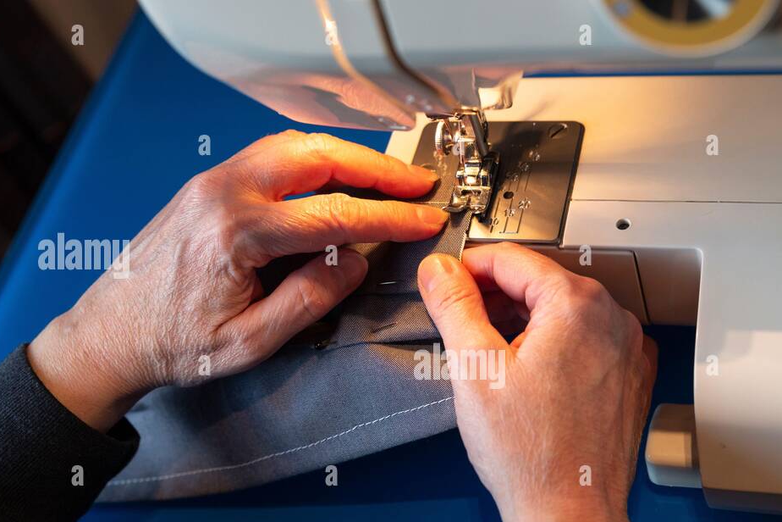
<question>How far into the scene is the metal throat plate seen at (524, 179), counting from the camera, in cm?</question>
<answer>Looks like 46 cm.</answer>
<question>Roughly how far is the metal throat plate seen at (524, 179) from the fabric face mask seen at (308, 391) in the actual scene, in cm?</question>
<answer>Roughly 10 cm in a straight line.</answer>
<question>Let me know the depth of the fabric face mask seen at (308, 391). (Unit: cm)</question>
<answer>46 cm, roughly.</answer>
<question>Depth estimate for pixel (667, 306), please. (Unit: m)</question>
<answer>Approximately 0.48 m.</answer>
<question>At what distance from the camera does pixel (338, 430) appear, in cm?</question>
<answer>46 cm from the camera.</answer>
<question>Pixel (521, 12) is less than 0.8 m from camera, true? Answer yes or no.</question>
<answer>yes</answer>
